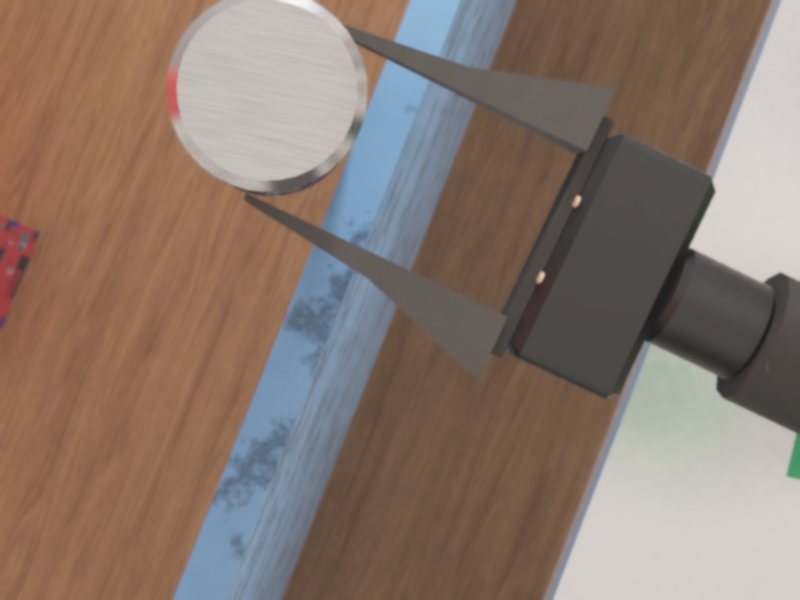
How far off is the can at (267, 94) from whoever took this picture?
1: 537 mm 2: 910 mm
1
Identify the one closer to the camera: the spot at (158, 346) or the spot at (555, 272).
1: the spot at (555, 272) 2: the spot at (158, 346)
1
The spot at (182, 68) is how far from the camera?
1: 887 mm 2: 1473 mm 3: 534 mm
3
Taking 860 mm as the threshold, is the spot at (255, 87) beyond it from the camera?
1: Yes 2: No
2
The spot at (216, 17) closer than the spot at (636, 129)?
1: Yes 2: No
1
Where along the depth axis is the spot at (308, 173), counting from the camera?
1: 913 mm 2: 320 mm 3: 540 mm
3
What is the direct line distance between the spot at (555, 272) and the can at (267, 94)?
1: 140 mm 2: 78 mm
1
